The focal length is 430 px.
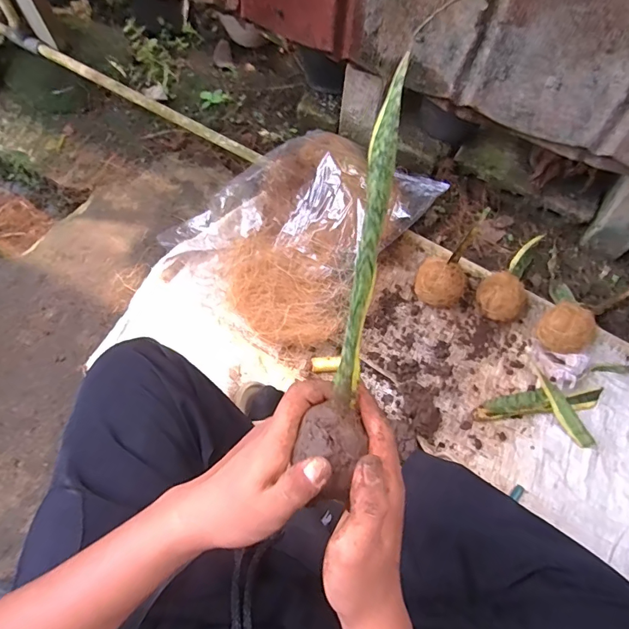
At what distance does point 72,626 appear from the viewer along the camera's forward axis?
288 mm

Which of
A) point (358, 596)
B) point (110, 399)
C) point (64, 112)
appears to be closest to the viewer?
point (358, 596)

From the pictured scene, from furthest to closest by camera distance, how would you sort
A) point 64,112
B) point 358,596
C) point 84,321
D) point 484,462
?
point 64,112, point 84,321, point 484,462, point 358,596

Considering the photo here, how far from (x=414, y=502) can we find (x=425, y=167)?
0.62m

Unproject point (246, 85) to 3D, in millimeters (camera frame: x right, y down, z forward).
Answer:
(-162, -548, 1037)

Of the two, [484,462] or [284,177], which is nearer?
[484,462]

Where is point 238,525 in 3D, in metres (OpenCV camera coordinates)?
(-0.050, 0.139, 0.287)

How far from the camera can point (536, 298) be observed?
2.695 ft

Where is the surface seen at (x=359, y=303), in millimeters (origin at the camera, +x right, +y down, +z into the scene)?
(27, -6, 260)

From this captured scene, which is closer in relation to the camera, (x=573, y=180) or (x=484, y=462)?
(x=484, y=462)

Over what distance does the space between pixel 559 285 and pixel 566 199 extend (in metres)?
0.17

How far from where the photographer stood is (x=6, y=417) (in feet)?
2.35

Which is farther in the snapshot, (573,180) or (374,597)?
(573,180)

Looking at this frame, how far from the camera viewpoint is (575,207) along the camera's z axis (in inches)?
32.38

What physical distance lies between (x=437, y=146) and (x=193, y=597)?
0.83 meters

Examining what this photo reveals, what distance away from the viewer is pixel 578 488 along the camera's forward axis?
0.70m

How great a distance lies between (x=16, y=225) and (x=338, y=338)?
0.86m

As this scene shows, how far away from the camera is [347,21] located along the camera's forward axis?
2.111 ft

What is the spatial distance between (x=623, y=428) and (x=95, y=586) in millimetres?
797

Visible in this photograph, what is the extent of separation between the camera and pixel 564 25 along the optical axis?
0.51 m

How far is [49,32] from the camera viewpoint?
0.96 m

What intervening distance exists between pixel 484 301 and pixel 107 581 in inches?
26.70

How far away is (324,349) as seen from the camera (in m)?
0.76
